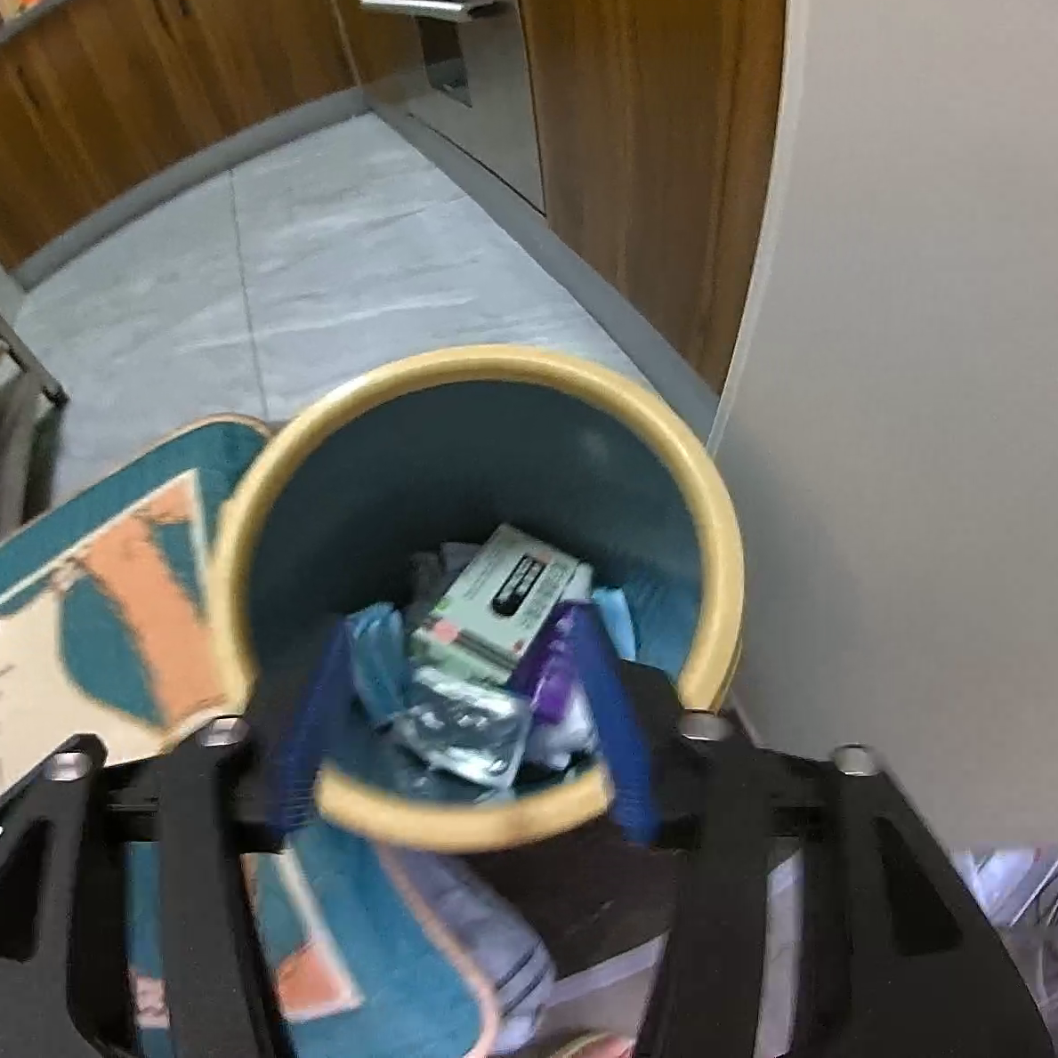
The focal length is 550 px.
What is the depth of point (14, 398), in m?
0.691
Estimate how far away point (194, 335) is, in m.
0.837
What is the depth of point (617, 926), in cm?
33.4
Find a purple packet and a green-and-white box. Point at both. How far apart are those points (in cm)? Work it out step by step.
Purple packet: pixel (545, 674), depth ≈ 34.6 cm
Green-and-white box: pixel (496, 606), depth ≈ 38.0 cm
Offset in the image plane ≈ 5.0 cm
Depth offset = 38.0 − 34.6 = 3.4 cm
Distance = √(offset in the image plane² + depth offset²) = √(5.0² + 3.4²) = 6.0 cm
